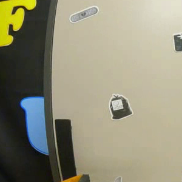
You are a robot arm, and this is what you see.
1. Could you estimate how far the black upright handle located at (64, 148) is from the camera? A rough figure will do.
36 centimetres
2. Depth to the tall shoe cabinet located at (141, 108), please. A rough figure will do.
34 centimetres
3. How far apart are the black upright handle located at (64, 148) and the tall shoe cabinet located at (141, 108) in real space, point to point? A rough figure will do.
17 centimetres
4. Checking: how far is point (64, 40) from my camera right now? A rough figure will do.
37 centimetres
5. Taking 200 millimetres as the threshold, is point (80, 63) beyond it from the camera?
yes
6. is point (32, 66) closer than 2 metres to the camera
yes
